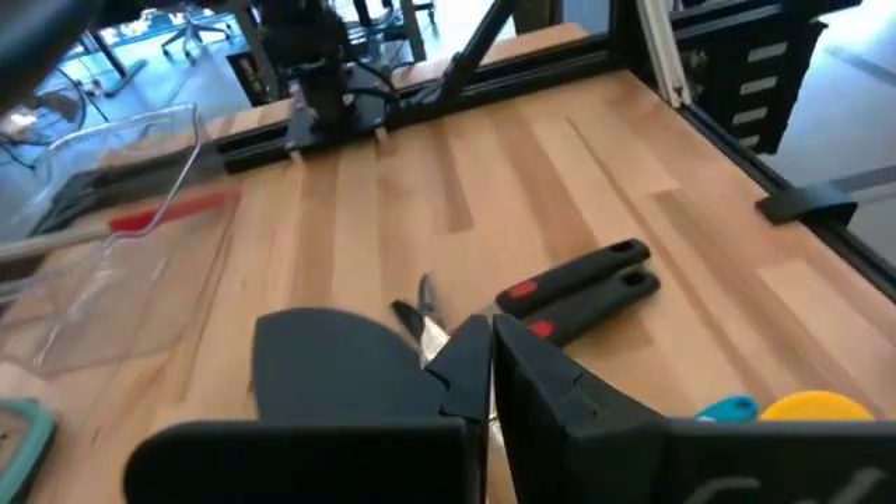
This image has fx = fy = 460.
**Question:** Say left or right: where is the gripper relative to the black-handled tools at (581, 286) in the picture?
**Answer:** left

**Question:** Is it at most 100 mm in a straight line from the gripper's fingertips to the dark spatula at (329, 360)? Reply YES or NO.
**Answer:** NO

